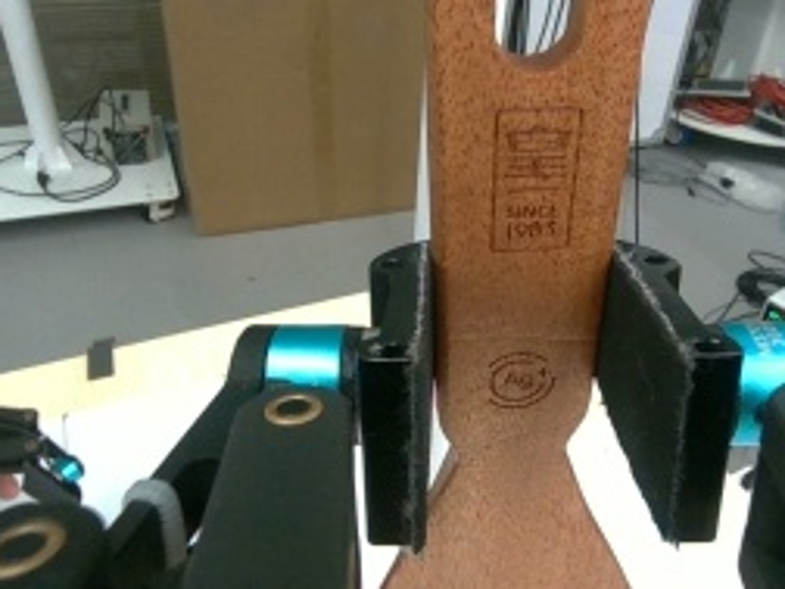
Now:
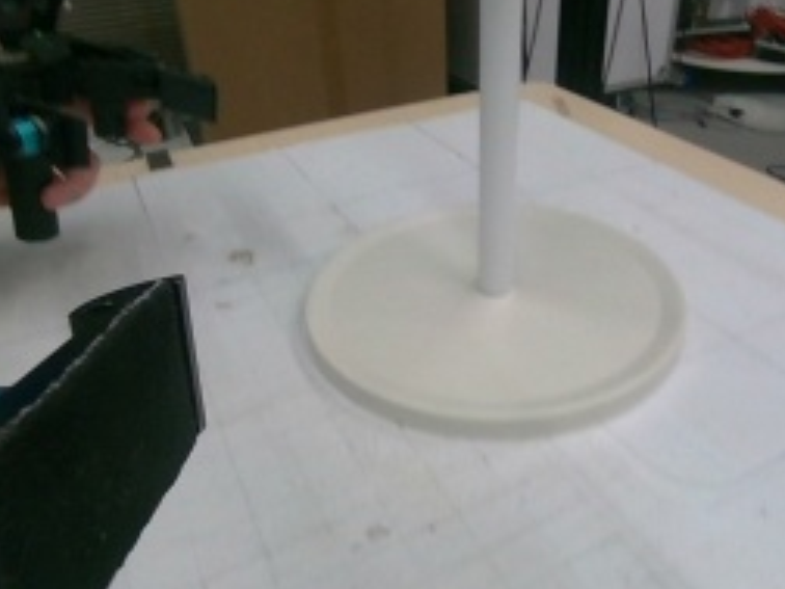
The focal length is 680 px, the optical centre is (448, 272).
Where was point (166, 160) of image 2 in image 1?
[108, 364]
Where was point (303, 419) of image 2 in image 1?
out of view
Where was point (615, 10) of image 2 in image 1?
hidden
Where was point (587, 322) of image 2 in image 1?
out of view
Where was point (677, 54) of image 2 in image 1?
[676, 113]
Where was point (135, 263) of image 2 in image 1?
hidden
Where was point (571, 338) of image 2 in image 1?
out of view
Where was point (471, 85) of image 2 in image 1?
hidden
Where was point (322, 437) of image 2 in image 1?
out of view
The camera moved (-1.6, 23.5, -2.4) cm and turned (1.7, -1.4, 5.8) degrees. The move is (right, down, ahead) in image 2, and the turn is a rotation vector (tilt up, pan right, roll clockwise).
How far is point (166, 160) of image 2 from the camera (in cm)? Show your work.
Same point in image 1: (108, 364)
Lens distortion: small
Without the rotation = (108, 364) rotated by (-1.7, 1.4, -5.8) degrees = (139, 416)
Parallax in y = 416 - 160 = 256 px
Pixels from centre = 416 - 272 = 144 px
Depth = (focal length * move down - pixels from centre * move ahead) / parallax = (680 * 23.5 - 144 * (-2.4)) / 256 = (15980 - (-345.6)) / 256 = 16325.6 / 256 = 63.8 cm
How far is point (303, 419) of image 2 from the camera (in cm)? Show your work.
Same point in image 1: out of view, so can't triangulate
Estimated depth ≈ 31.1 cm
